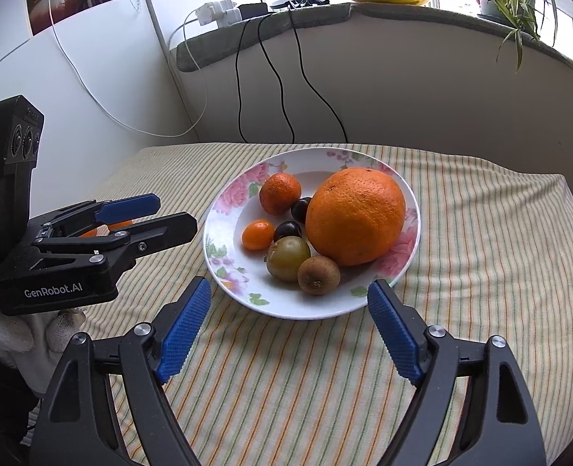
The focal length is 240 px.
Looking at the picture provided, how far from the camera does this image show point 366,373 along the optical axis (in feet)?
0.425

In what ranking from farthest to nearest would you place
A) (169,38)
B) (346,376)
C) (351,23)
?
(169,38), (351,23), (346,376)

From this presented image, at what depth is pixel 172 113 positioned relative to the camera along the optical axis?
0.526 metres

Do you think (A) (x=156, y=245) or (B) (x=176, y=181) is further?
(B) (x=176, y=181)

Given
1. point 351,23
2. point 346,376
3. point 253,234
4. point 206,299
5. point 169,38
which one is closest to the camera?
point 206,299

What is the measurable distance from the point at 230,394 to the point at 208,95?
0.569 meters

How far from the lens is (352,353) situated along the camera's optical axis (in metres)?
0.140

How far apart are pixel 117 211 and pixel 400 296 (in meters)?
0.231

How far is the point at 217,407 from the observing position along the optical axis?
130mm

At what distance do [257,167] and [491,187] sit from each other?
26.3 centimetres

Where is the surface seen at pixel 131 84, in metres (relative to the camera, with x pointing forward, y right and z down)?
(0.388, -0.359, -0.333)

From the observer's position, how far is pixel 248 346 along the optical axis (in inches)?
6.21

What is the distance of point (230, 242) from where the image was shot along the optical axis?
0.657ft

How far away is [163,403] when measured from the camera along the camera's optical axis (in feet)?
0.146

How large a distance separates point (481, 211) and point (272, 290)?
21.4 centimetres

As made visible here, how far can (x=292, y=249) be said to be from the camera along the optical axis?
0.166m

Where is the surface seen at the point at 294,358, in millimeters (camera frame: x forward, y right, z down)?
(146, 5, 84)

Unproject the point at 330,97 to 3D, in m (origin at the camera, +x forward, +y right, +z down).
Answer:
(0.395, 0.083, -0.254)

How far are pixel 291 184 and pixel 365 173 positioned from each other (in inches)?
2.93

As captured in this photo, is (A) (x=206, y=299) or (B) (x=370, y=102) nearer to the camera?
(A) (x=206, y=299)

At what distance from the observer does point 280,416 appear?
122 millimetres

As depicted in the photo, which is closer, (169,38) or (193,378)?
(193,378)

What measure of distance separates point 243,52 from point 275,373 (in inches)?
19.81
